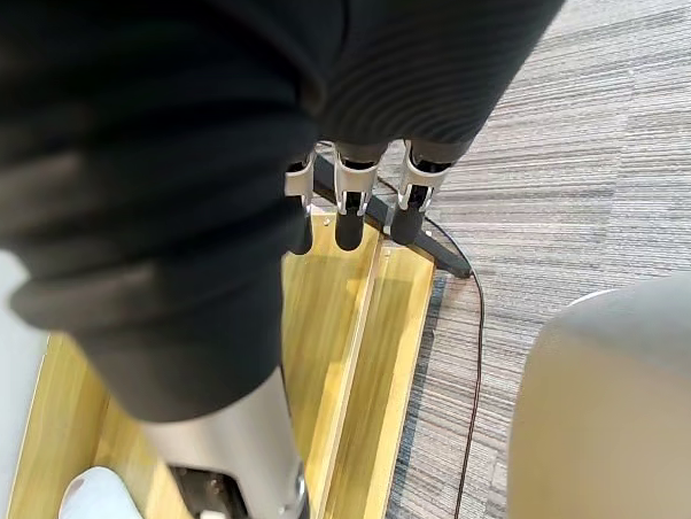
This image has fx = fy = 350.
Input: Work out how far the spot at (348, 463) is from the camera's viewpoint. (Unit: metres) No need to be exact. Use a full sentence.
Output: In this image, the depth of the spot at (348, 463) is roughly 0.53m.
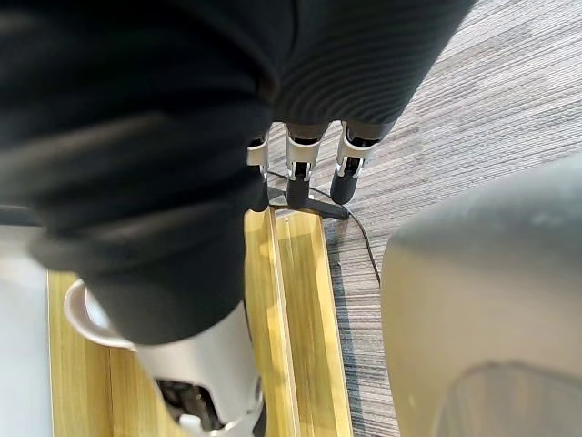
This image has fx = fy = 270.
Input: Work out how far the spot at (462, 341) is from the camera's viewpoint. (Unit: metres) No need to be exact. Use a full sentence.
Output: In this image, the depth of the spot at (462, 341) is roughly 0.12m.
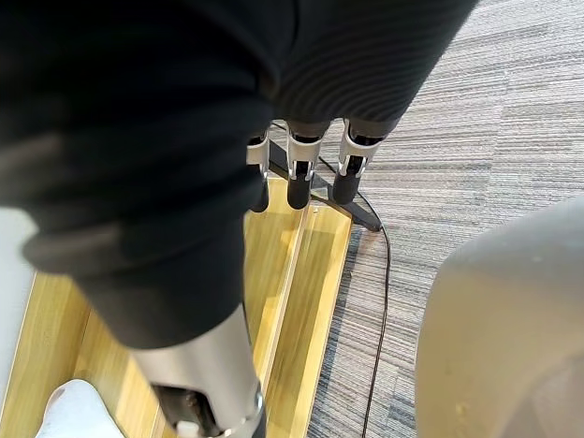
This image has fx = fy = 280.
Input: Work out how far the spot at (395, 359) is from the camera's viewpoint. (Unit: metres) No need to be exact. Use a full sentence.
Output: In this image, the depth of the spot at (395, 359) is roughly 0.53m.
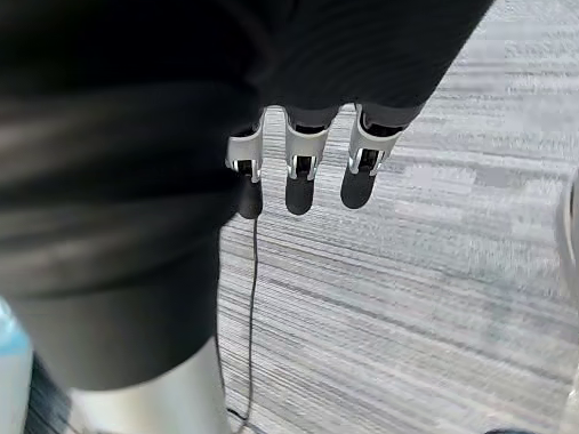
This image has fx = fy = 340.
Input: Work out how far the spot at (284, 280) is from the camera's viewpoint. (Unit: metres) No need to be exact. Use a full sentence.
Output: In this image, the depth of the spot at (284, 280) is roughly 0.68m.
